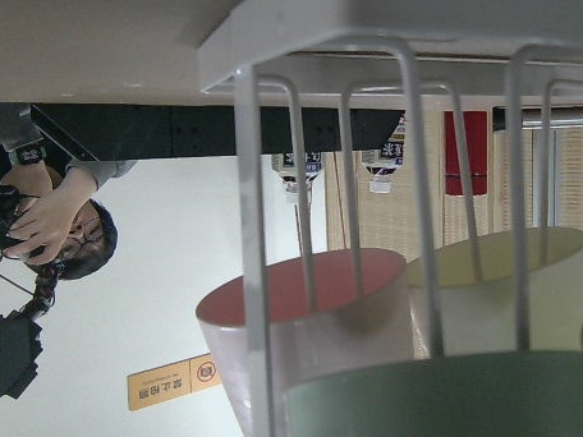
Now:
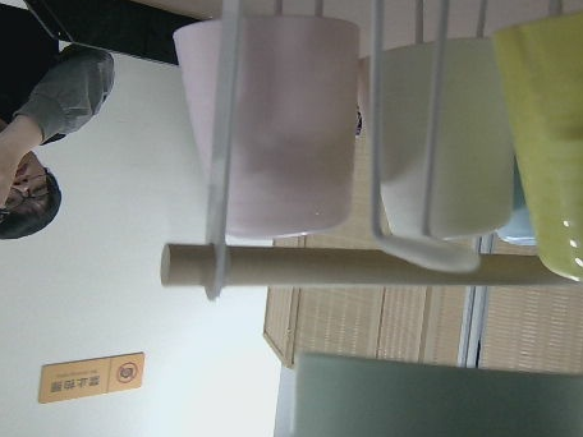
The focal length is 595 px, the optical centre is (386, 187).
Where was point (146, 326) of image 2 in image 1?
hidden
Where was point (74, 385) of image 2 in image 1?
[160, 389]
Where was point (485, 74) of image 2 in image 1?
[557, 304]
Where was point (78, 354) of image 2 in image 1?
[159, 361]
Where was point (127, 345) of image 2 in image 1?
[203, 346]
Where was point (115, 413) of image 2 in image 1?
[201, 411]
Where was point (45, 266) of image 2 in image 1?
[115, 283]
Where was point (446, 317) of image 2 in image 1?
hidden
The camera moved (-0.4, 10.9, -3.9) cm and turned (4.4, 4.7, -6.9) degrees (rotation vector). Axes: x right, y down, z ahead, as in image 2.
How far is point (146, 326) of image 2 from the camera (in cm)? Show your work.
In image 1: hidden, so can't triangulate
Depth by eye ~ 256.0 cm
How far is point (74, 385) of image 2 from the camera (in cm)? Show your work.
In image 1: (160, 389)
Lens distortion: small
Corrected for the turn = (160, 389) rotated by (-4.4, -4.7, 6.9) degrees = (67, 416)
Disparity in y = 416 - 385 = 31 px
Pixels from centre = 416 - 187 = 229 px
Depth = (focal length * move down - pixels from centre * move ahead) / disparity = (595 * 10.9 - 229 * (-3.9)) / 31 = (6485.5 - (-893.1)) / 31 = 7378.6 / 31 = 238.0 cm
